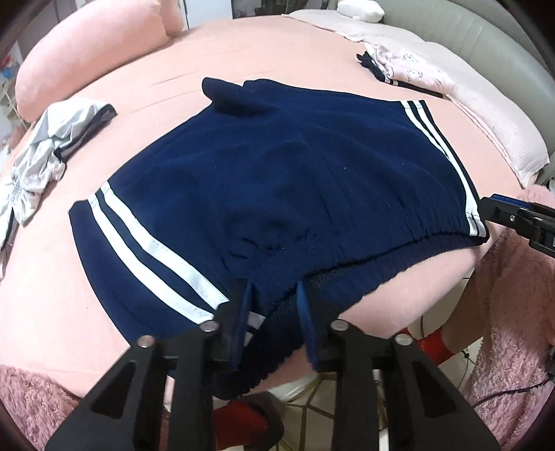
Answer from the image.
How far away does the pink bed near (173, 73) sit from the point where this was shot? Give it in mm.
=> 355 mm.
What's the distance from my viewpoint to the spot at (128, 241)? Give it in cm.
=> 14.0 cm.
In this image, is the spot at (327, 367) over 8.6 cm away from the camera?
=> No.
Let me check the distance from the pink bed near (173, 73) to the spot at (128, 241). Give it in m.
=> 0.436 m.
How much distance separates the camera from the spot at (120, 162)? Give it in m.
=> 0.228 m.
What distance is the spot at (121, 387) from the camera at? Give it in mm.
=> 42 mm.
